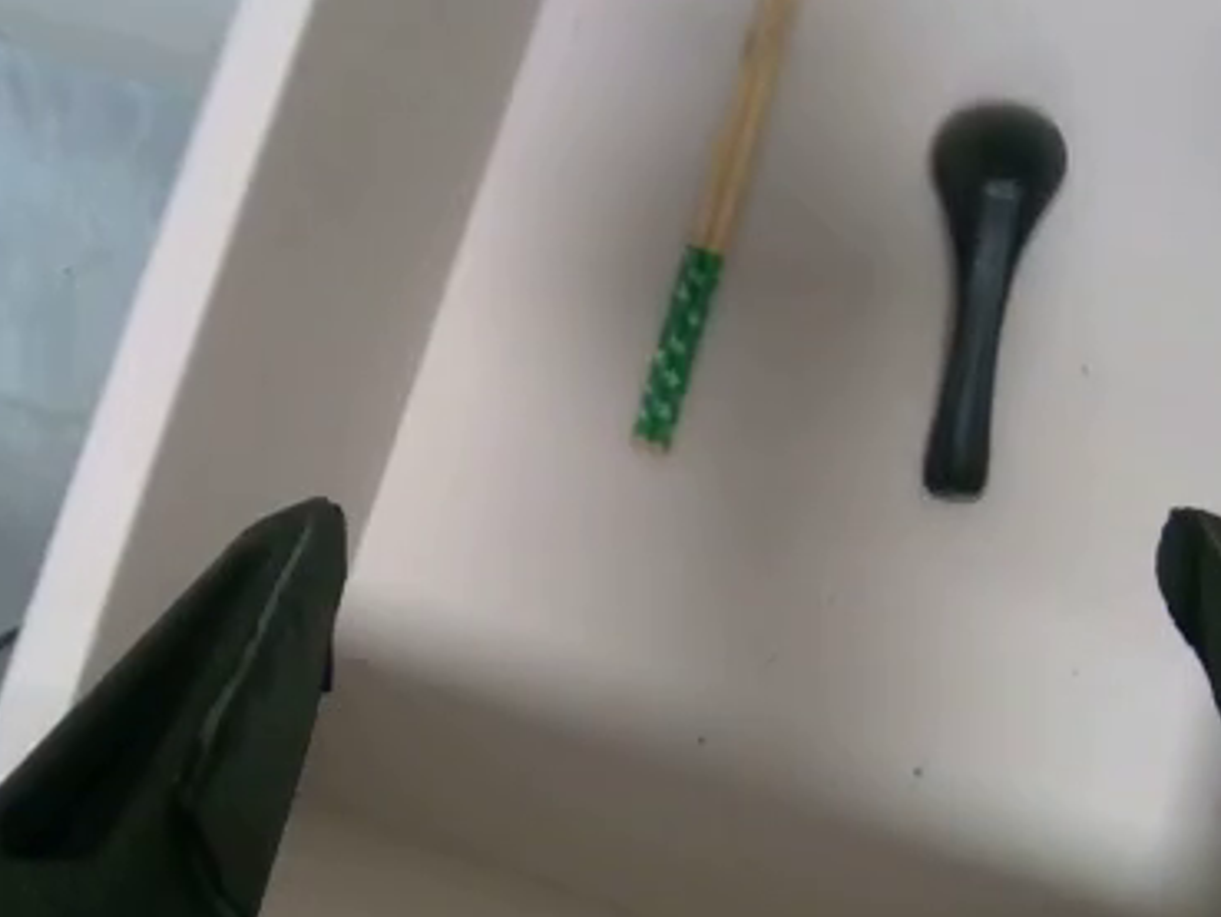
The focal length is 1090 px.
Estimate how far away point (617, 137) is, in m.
0.40
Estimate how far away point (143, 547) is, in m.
0.27
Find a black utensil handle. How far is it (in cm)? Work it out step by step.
Location: (954, 471)
Edge pixels: (953, 493), (992, 185)
Apparent size = √((992 − 953)² + (493 − 185)²) = 310 px
Physical size ≈ 10.9 cm
Depth = focal length × physical size ÷ apparent size = 1090 × 10.9 ÷ 310 = 38.3 cm
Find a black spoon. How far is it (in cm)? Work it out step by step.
Location: (997, 153)
Edge pixels: (992, 423), (998, 105)
Apparent size = √((998 − 992)² + (423 − 105)²) = 318 px
Physical size ≈ 11.3 cm
Depth = focal length × physical size ÷ apparent size = 1090 × 11.3 ÷ 318 = 38.7 cm
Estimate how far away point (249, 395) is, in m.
0.29
